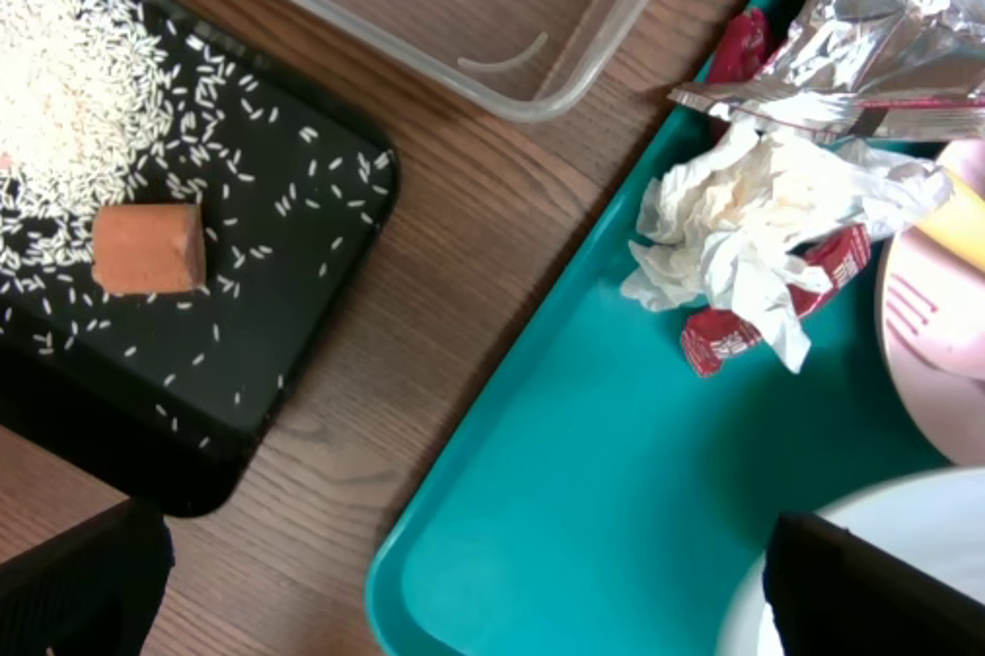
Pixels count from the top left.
Query: Starting at the foil wrapper in the picture, which horizontal direction leads toward the orange cube at pixel x=148, y=246, left or right?
Result: left
Query: If the red sachet at pixel x=723, y=337 tows the orange cube at pixel x=148, y=246 behind it, which way is the pair heading in the image, right or left?
Result: right
Query: Drag the crumpled napkin at pixel x=760, y=211 horizontally toward the nearest side edge of the frame. Which of its sides is at the back, right or left?
Result: left
Query: Which border of the frame, right or left, lies furthest from the black bin at pixel x=302, y=250?
Result: right
Query: With image x growing to the right, if the target is the foil wrapper and the gripper is at the red sachet at pixel x=723, y=337, is the error (target x minus gripper x) negative or positive?
Result: positive
Query: To centre the black bin at pixel x=302, y=250 by extending the frame, which side should I extend, right or left?
Result: left
